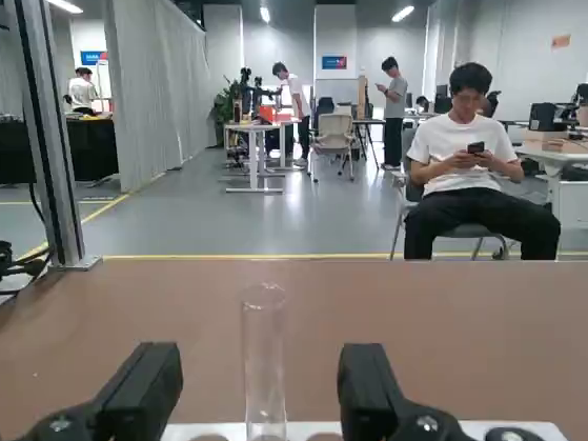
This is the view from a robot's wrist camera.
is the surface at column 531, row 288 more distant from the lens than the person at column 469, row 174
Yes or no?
no
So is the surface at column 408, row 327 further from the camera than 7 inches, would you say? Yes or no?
yes
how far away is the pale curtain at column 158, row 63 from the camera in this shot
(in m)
about 5.303 meters
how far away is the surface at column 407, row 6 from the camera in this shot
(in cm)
about 611.5 centimeters
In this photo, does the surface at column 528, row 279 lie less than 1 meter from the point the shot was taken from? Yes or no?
yes
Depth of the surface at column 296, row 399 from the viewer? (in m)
about 0.354 meters
